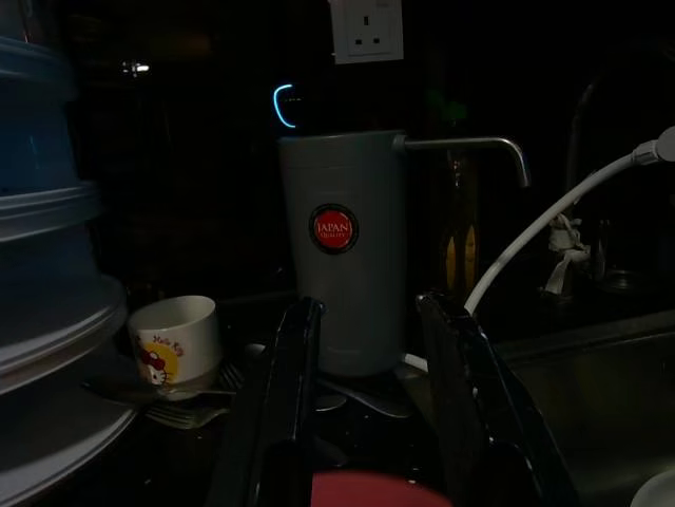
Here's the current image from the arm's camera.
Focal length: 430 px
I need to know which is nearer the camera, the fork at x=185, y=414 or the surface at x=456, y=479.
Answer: The surface at x=456, y=479
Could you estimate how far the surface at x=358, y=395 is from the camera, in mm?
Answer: About 399 millimeters
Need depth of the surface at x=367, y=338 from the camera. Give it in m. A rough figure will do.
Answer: About 0.42 meters
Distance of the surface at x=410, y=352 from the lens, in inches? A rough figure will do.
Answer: About 18 inches
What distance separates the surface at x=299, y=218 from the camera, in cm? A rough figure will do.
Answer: About 40 centimeters
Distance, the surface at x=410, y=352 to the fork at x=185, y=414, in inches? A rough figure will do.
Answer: About 9 inches
